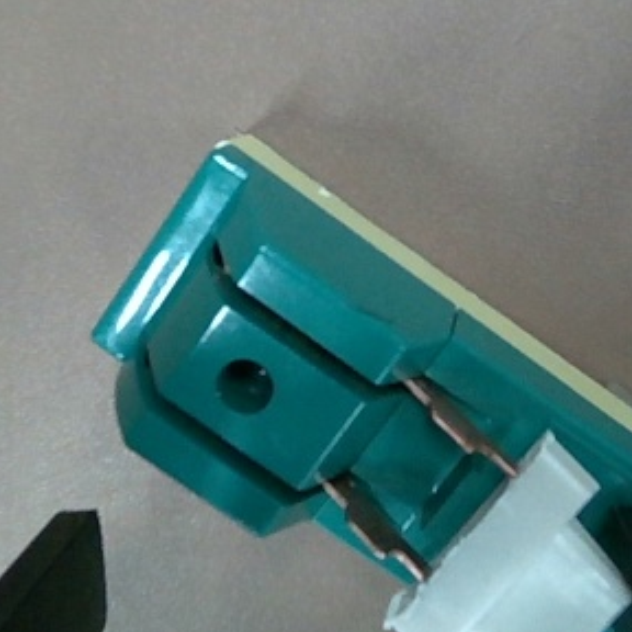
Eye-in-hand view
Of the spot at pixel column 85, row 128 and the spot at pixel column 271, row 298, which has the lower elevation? The spot at pixel column 85, row 128
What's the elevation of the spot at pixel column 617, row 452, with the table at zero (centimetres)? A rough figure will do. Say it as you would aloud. Three centimetres
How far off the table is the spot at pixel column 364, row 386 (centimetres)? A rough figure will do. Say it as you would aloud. Four centimetres
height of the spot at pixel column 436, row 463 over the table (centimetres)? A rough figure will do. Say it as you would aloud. Three centimetres
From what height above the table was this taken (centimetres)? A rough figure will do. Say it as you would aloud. Seventeen centimetres
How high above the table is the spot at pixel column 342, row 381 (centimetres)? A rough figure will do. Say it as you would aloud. Five centimetres
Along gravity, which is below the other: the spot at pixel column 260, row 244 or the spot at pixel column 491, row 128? The spot at pixel column 491, row 128
